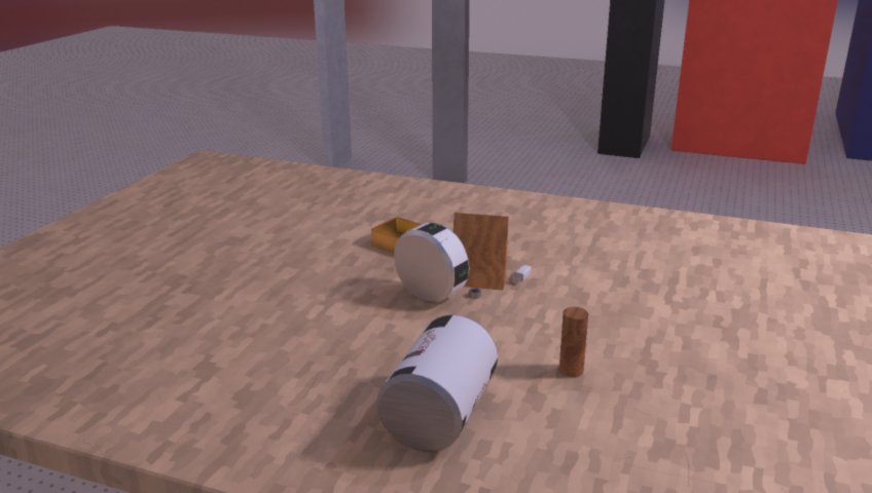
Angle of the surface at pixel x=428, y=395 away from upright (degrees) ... 0°
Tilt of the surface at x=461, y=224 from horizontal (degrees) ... 70°
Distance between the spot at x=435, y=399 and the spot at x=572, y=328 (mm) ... 171 mm
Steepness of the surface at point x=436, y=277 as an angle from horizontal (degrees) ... 90°
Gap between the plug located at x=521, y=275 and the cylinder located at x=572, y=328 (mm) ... 169 mm
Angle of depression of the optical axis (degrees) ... 25°
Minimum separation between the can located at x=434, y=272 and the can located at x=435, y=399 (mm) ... 123 mm
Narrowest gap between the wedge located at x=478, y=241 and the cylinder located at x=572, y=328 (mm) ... 163 mm
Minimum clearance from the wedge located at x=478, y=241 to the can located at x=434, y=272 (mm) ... 17 mm
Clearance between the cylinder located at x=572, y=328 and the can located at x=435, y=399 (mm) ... 70 mm
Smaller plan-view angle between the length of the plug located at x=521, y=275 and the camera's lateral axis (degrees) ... 61°
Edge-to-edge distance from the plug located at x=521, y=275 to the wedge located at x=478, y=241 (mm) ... 8 mm
